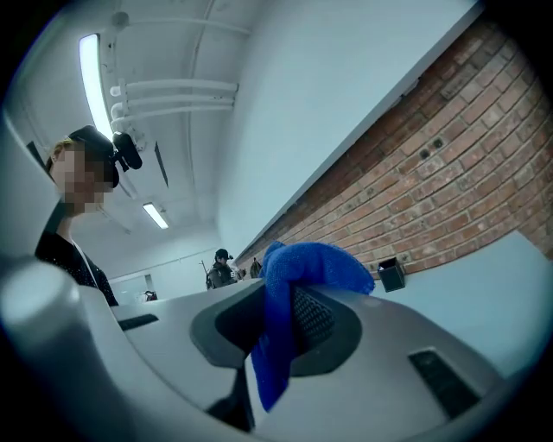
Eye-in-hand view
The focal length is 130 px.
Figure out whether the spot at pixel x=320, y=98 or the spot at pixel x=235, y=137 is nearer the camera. the spot at pixel x=320, y=98
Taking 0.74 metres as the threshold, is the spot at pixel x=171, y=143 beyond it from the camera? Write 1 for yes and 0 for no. 1
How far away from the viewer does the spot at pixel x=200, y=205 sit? about 3.345 metres
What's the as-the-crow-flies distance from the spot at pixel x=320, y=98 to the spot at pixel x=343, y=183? about 0.445 metres
